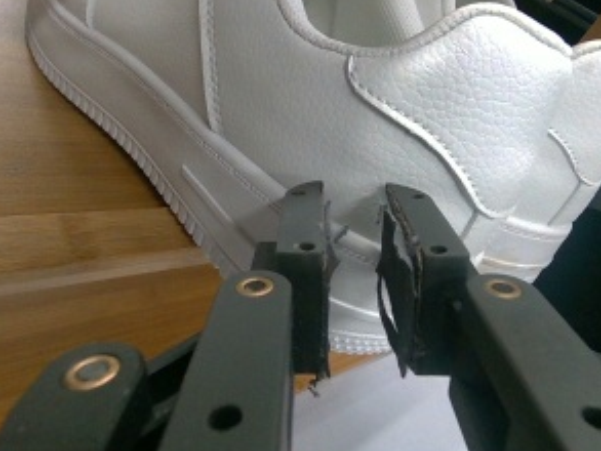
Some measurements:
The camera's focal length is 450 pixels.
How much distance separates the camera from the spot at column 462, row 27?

3.9 in.

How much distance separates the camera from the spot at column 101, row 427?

2.0 in.

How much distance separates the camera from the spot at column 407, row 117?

4.2 in.

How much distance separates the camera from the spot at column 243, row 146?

5.1 in.

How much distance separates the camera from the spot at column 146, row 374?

2.4 in.

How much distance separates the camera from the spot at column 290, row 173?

4.9 in.

